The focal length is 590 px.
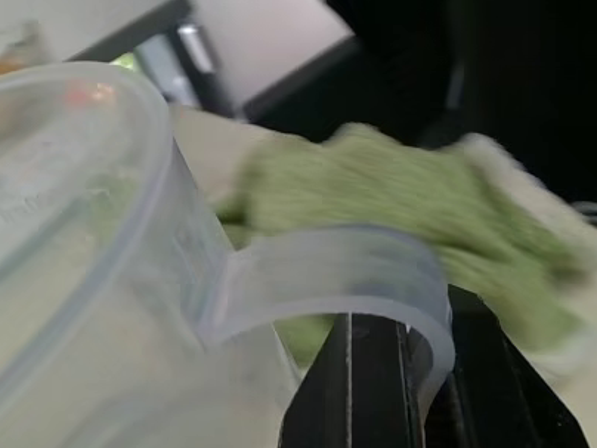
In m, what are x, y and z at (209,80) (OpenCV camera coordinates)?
(-0.147, -0.236, 0.987)

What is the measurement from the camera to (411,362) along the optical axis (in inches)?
2.72

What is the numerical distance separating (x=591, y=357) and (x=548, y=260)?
1.49 inches

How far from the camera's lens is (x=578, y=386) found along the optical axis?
19.6 cm

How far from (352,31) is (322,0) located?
65 millimetres

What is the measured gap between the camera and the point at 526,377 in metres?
0.068

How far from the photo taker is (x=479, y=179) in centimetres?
21.6

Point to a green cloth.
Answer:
[398, 192]

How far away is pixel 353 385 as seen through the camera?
65mm

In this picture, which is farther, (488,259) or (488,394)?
(488,259)

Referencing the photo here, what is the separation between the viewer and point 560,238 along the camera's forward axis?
208mm

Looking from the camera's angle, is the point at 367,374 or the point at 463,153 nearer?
the point at 367,374

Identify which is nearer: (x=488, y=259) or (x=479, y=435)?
(x=479, y=435)

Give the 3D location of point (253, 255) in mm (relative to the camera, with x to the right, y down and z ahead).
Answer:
(-6, 4, 82)

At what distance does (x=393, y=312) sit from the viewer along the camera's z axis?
0.237 feet

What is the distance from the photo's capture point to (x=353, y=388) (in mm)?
65

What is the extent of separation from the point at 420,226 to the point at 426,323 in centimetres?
13.2

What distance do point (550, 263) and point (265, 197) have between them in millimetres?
115
